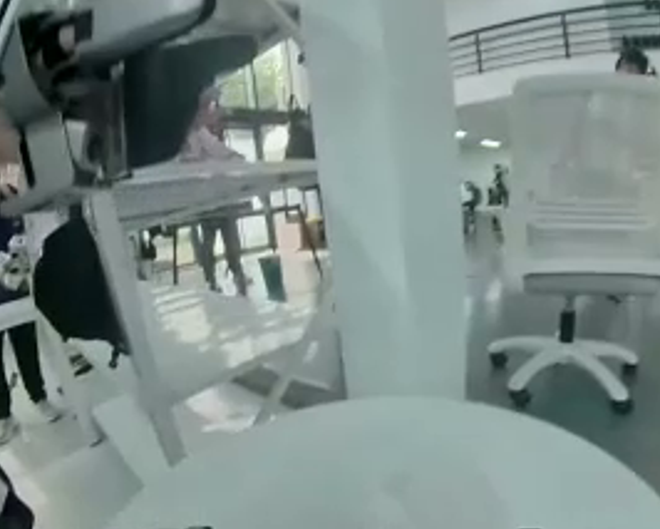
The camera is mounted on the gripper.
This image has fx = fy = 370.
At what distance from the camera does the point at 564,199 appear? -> Somewhere near 88.4 cm.
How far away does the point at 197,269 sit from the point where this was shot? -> Depth: 420.4 cm.
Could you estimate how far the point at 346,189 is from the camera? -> Depth: 79.4 cm.
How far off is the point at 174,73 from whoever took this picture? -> Its depth is about 26.1 cm.
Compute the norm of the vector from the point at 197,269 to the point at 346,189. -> It's about 374.2 cm.
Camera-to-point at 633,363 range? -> Roughly 103.8 cm.
